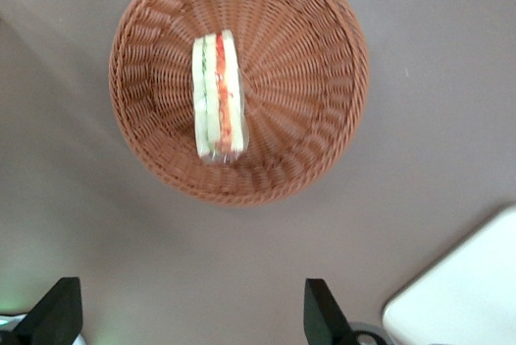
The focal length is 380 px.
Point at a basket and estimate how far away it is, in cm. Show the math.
Position in the image: (298, 38)
Edges: (110, 75), (367, 75)
Apparent size = 367 − 110 = 257 px
Actual size ≈ 29.0 cm
Distance from the camera = focal length × actual size ÷ apparent size = 380 × 29.0 ÷ 257 = 42.9 cm
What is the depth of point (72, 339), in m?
0.14
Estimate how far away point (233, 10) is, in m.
0.44
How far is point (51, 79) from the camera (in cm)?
49.5
